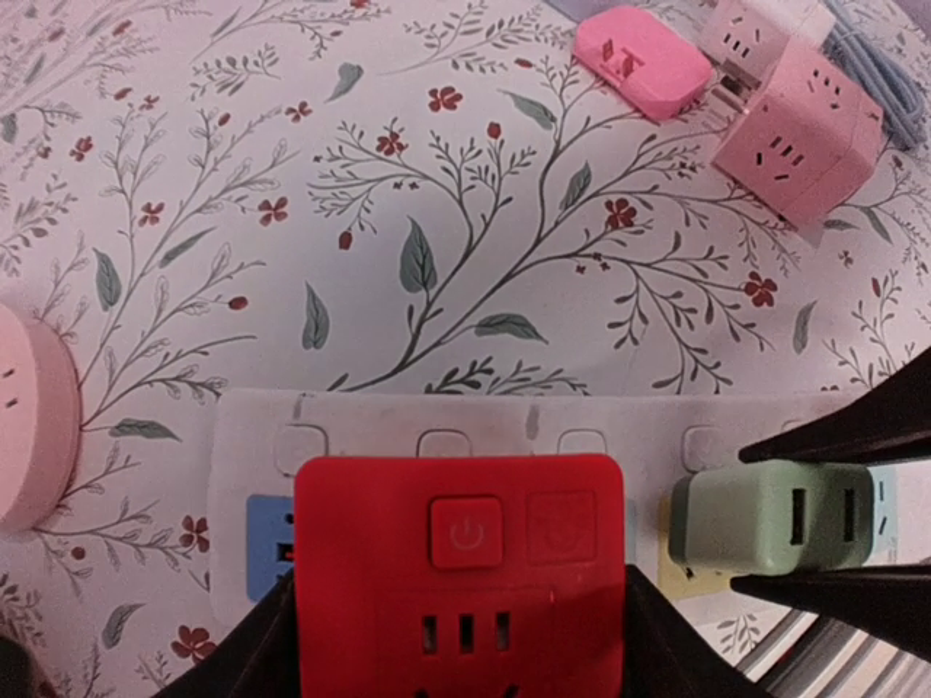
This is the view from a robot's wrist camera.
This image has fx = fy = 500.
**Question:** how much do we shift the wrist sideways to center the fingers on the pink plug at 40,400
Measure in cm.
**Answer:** Left: 16.1 cm.

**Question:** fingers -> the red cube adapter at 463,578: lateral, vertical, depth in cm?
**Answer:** Right: 0.0 cm; up: 1.7 cm; back: 0.8 cm.

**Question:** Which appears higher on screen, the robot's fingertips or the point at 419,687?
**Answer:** The robot's fingertips.

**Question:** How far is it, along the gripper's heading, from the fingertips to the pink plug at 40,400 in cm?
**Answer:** 5.6 cm.

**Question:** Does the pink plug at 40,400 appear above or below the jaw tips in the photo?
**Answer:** Above.

